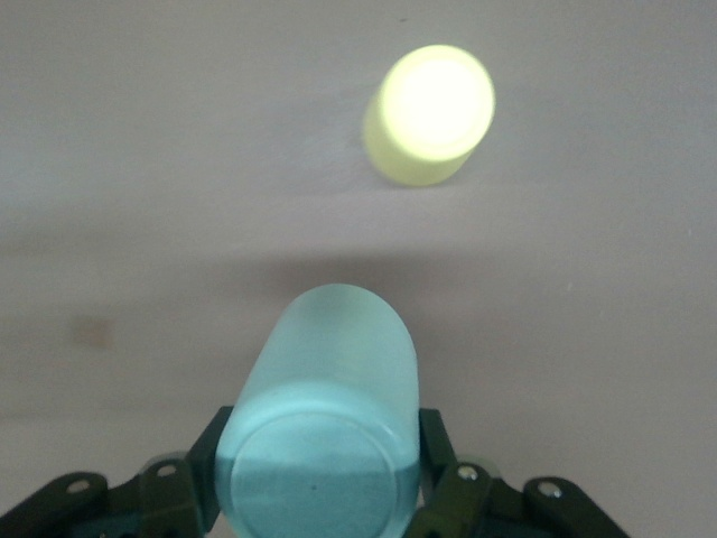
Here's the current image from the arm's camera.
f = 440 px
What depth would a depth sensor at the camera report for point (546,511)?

Roughly 9.7 cm

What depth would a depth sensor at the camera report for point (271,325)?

Roughly 31.5 cm

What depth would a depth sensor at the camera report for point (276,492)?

Roughly 11.5 cm

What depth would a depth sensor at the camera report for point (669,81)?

Roughly 28.6 cm

